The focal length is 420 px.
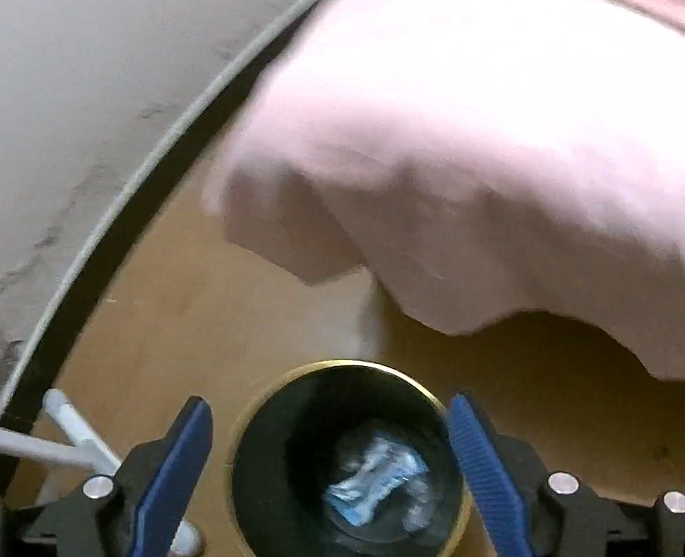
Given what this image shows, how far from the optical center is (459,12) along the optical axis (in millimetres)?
343

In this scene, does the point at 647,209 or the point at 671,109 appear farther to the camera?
the point at 671,109

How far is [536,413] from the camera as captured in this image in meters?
0.544

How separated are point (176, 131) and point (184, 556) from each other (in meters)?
0.889

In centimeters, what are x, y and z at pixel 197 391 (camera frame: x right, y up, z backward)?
(-25.5, -19.8, -69.3)

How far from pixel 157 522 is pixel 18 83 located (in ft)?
2.720

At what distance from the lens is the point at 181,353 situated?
0.738 meters

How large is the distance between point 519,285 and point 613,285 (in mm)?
81

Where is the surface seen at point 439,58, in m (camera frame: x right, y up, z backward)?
(0.077, 0.174, -0.293)

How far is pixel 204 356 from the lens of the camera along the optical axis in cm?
72.2

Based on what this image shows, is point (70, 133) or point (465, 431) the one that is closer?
point (465, 431)

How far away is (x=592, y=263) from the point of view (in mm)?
247

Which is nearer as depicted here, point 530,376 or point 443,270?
point 443,270

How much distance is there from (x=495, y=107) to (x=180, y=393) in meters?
0.680

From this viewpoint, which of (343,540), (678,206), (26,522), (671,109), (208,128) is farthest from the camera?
(208,128)

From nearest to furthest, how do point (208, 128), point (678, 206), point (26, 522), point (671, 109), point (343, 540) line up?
point (26, 522)
point (678, 206)
point (671, 109)
point (343, 540)
point (208, 128)

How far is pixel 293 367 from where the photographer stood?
2.209 feet

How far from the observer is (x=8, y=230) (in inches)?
24.48

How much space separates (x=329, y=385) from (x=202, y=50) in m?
0.854

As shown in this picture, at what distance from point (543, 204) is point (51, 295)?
0.912m

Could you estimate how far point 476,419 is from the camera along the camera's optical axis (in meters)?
0.097

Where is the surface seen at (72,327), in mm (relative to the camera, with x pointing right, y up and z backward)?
(-610, -104, -804)

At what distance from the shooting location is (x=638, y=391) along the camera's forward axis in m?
0.509
